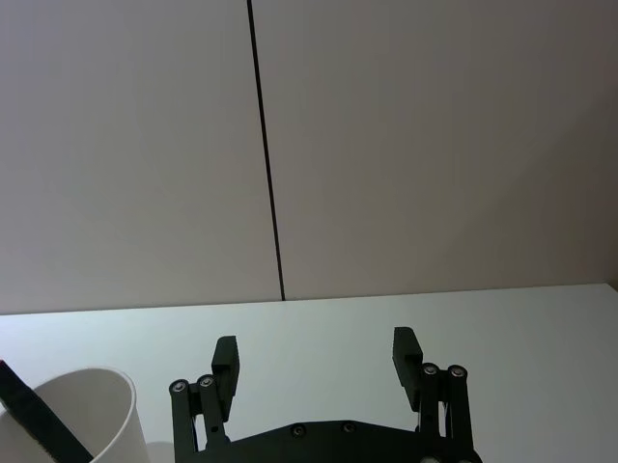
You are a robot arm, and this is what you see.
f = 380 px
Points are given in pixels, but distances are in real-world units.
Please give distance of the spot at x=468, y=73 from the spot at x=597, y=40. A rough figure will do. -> ~117 millimeters
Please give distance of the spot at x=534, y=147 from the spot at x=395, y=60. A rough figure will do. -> ~180 millimeters
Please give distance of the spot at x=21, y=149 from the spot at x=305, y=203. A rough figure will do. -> ~320 millimeters
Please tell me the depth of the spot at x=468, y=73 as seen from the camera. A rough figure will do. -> ~371 millimeters
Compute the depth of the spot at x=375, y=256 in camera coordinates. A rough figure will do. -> ~477 millimeters
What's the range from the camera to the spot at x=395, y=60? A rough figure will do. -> ~366 millimeters
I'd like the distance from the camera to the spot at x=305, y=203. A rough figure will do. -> ~443 millimeters
